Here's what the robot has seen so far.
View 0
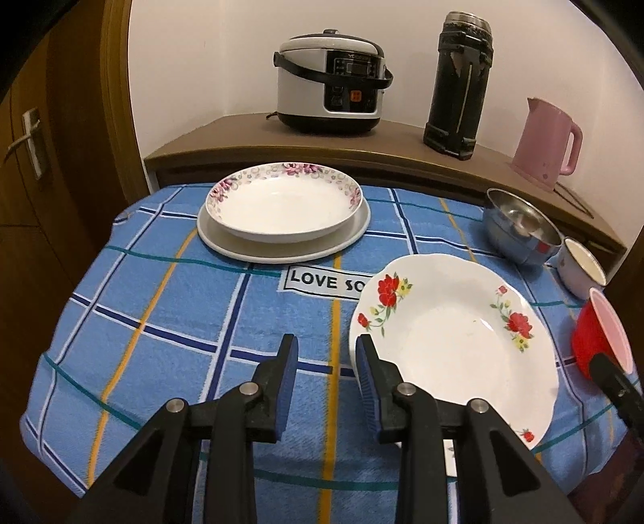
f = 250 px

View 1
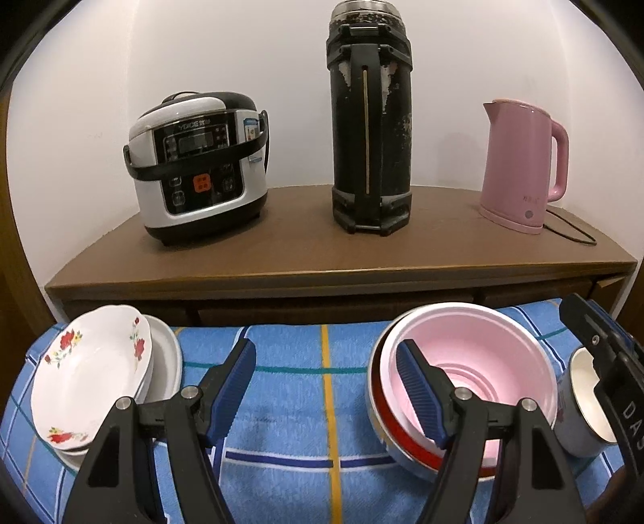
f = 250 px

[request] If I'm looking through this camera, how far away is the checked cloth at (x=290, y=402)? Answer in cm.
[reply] 16.5 centimetres
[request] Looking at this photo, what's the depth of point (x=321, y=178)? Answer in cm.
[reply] 56.4 centimetres
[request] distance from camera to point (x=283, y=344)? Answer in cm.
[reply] 21.5 centimetres
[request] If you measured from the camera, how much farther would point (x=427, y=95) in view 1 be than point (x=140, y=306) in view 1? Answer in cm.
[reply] 19.1 centimetres
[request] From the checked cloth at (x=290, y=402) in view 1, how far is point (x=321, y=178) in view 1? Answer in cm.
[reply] 51.7 centimetres
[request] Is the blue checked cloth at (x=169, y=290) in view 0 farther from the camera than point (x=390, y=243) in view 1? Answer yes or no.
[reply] no
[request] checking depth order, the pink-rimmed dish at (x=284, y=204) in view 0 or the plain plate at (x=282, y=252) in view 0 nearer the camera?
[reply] the plain plate
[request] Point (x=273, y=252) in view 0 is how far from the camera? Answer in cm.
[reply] 21.8 centimetres
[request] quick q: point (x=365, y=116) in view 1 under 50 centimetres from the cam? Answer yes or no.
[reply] yes
